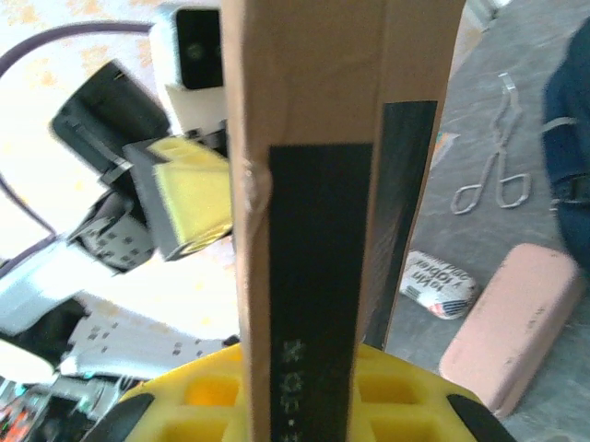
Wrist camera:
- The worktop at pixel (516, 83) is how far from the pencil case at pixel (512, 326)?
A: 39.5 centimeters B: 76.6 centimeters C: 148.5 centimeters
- A
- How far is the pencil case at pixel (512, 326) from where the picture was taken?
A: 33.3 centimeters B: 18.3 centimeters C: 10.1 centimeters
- A
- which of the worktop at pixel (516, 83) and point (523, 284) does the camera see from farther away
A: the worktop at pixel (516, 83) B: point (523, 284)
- A
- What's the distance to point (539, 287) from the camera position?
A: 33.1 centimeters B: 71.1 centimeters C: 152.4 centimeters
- A
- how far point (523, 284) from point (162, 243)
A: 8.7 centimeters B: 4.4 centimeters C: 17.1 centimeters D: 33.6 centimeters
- D
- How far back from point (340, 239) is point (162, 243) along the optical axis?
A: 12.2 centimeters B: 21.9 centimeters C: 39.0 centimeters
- A
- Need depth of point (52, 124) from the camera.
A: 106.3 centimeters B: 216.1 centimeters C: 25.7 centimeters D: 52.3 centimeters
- C
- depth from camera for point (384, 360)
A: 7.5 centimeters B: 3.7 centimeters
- A
